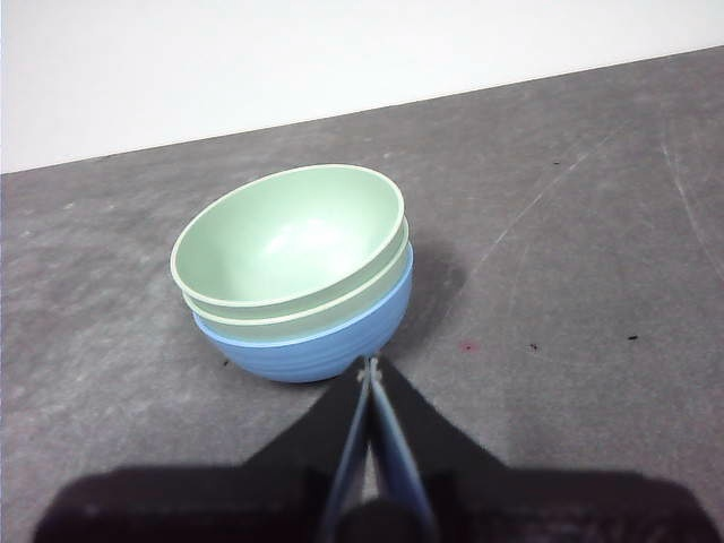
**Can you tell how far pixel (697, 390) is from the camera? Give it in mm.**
Approx. 247 mm.

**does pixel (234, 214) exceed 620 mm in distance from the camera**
No.

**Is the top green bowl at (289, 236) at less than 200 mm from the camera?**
No.

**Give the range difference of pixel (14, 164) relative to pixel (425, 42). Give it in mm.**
Approx. 166 mm.

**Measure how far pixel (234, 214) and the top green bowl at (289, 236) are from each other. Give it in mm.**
Approx. 53 mm.

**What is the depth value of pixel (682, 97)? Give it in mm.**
Approx. 542 mm.

